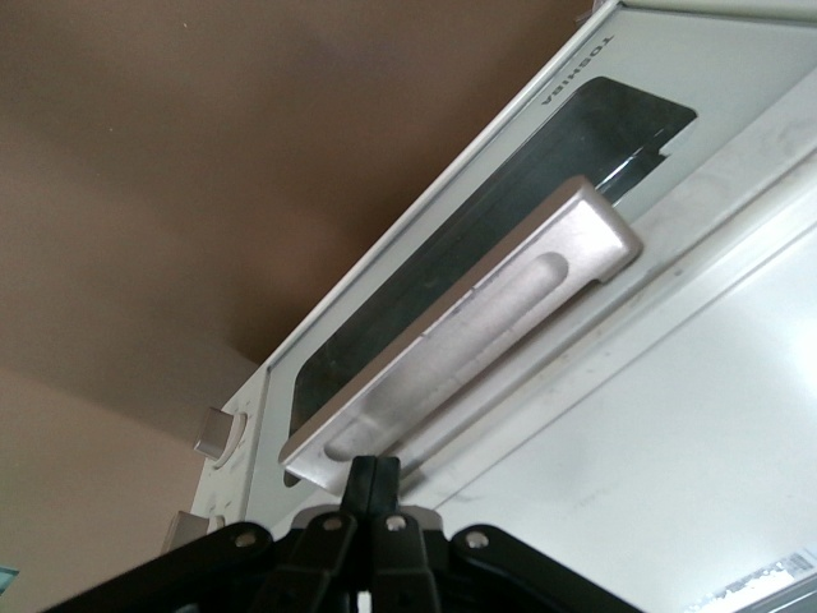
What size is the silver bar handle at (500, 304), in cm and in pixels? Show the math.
Real span ≈ 13.2 cm
Edge pixels: (298, 476), (613, 209)
Span in pixels = sqrt((613 - 298)^2 + (476 - 209)^2) = 413 px
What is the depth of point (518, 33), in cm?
27.5
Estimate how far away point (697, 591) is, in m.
0.21
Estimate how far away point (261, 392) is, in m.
0.31
